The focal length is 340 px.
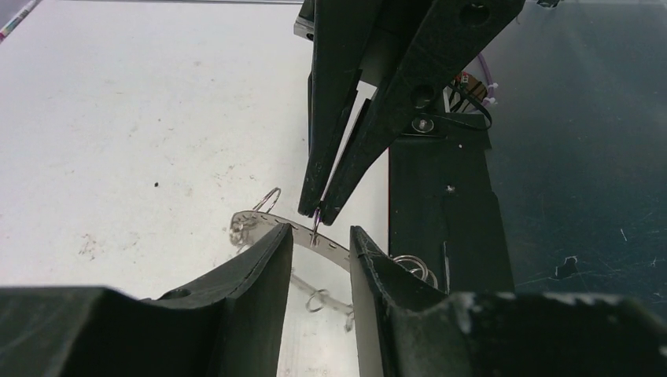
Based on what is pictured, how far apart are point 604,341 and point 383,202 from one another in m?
0.391

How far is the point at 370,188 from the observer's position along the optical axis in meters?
0.430

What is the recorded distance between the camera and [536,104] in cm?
50.3

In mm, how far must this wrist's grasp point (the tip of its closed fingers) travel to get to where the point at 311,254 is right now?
242

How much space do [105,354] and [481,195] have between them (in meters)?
0.436

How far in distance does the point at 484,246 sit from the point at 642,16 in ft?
1.947

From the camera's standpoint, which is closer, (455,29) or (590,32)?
(455,29)

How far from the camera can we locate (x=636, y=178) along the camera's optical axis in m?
0.428

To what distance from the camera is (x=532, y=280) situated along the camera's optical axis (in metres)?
0.362

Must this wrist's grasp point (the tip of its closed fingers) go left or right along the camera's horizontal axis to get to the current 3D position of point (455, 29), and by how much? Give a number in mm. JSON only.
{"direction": "right", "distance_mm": 42}

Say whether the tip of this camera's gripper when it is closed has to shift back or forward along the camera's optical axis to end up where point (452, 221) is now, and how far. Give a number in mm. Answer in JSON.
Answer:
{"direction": "forward", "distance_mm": 250}

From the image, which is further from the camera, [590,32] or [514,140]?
[590,32]

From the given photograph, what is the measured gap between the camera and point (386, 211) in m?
0.412

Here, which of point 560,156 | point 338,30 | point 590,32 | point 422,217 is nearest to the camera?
point 338,30

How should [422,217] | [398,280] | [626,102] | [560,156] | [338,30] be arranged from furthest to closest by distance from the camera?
1. [626,102]
2. [560,156]
3. [422,217]
4. [338,30]
5. [398,280]

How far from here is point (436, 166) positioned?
0.441 meters

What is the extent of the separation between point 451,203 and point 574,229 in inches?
5.61

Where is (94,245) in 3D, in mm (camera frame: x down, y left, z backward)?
(62, 280, -398)

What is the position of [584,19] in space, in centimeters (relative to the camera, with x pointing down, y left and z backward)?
(-31.8, -46.2, -61.5)

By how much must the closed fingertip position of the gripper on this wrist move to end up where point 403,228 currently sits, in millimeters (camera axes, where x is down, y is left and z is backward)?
(24, -88, -247)

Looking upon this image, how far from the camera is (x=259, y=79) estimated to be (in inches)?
21.42

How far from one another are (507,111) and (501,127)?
0.123 feet

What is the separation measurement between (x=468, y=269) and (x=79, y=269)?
17.17 inches

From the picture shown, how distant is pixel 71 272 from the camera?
0.380m

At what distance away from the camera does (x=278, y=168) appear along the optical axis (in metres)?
0.450

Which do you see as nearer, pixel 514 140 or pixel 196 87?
pixel 514 140

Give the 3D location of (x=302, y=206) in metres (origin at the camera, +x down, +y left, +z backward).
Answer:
(0.006, 0.014, -0.163)
